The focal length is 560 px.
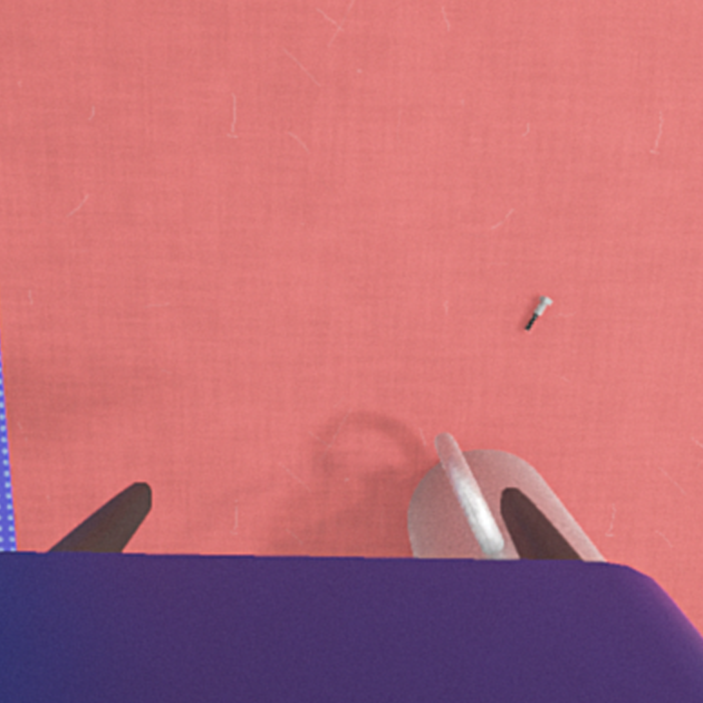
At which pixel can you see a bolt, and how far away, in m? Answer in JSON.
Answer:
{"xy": [539, 310], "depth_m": 0.294}

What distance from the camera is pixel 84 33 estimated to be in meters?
0.258

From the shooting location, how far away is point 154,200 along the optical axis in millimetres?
278

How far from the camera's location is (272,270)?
11.39 inches

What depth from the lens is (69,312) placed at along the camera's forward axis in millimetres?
292

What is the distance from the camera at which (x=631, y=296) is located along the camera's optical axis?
0.978 feet

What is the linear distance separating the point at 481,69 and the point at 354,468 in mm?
222

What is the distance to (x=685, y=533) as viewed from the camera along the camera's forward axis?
13.21 inches

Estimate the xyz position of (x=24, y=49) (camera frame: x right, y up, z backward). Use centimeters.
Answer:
(-15.7, 14.6, -25.9)

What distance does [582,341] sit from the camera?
0.304 metres

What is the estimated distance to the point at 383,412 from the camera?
31.1 cm

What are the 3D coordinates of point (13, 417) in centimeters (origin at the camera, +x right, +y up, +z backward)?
(-18.1, -3.4, -30.6)
